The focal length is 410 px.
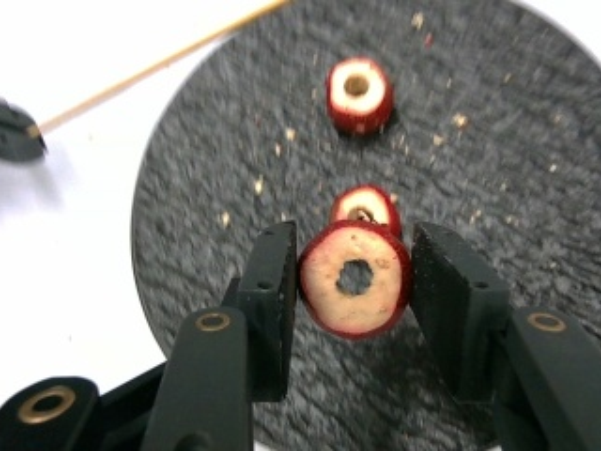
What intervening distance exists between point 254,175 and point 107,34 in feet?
0.515

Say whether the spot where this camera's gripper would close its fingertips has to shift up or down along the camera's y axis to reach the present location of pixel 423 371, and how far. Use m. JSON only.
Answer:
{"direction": "down", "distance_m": 0.047}

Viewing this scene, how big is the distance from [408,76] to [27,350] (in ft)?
0.770

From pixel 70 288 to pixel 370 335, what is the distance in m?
0.192

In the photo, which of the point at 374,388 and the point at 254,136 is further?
the point at 254,136

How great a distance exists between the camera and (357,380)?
153mm

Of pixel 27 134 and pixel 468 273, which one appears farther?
pixel 27 134

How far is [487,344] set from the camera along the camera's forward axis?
0.232ft

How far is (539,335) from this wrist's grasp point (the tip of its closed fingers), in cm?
5.6

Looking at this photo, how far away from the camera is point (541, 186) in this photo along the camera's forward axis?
0.153 meters

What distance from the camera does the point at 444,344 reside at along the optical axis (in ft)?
0.265

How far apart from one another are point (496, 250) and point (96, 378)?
192mm

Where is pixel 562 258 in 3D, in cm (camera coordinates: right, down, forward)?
(9.5, 1.2, 14.3)

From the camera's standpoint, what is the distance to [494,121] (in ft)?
0.543

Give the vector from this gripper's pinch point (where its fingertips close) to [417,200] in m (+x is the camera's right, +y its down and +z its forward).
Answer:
(0.035, -0.017, 0.059)

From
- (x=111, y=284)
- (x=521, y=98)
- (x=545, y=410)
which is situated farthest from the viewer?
(x=111, y=284)

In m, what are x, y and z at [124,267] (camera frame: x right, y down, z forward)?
(-0.090, 0.022, 0.214)

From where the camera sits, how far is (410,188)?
173 millimetres

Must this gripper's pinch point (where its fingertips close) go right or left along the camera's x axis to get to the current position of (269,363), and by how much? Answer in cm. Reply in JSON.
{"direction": "left", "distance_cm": 2.0}

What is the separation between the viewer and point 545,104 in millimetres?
158

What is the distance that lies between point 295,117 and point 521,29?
0.104 metres

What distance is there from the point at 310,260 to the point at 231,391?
0.126ft

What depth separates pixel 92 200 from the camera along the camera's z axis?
0.760 ft

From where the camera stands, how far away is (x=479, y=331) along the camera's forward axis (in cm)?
7.0

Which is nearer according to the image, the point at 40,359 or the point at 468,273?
the point at 468,273

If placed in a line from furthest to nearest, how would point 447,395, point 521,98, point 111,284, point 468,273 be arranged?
point 111,284 → point 521,98 → point 447,395 → point 468,273

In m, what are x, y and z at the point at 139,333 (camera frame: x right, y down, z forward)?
(-0.078, 0.052, 0.202)
